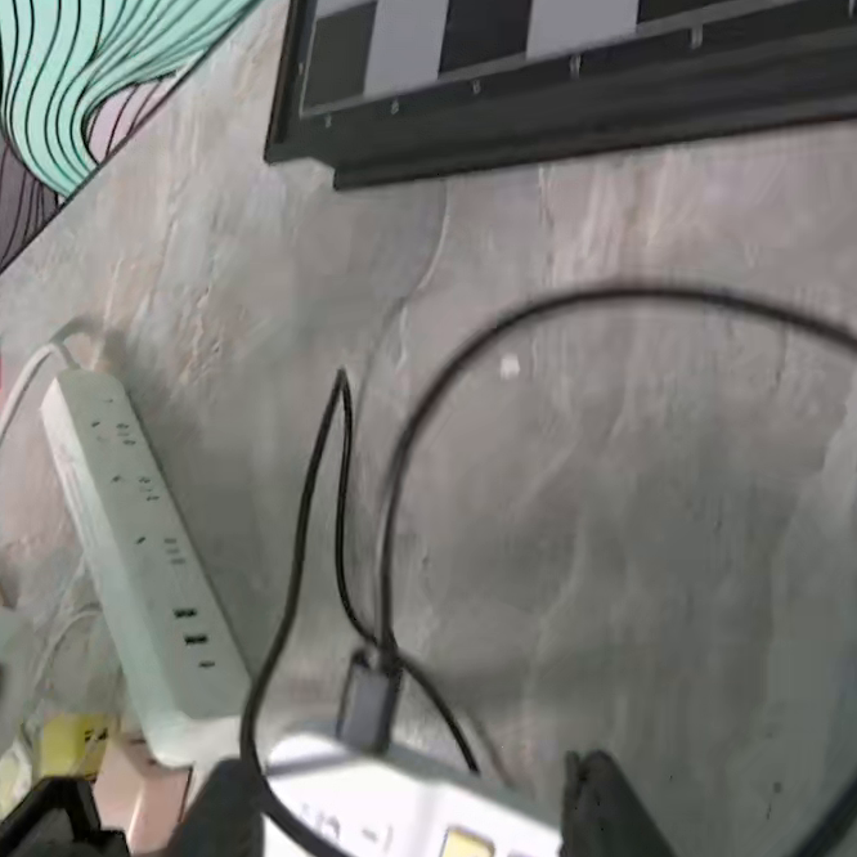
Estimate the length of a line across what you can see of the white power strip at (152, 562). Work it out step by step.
True span ≈ 4.6 cm
Endpoints: (94, 582), (192, 549)
Span in pixels = √((192 - 94)² + (582 - 549)²) = 103 px
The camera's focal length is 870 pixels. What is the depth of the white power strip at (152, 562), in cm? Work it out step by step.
Distance from the camera = focal length · true span / span in pixels = 870 · 4.6 / 103 = 38.9 cm
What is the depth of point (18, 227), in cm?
70.2
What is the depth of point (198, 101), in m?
0.516
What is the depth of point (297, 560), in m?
0.377
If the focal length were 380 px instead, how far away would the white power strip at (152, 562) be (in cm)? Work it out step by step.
Distance from the camera = focal length · true span / span in pixels = 380 · 4.6 / 103 = 17.0 cm
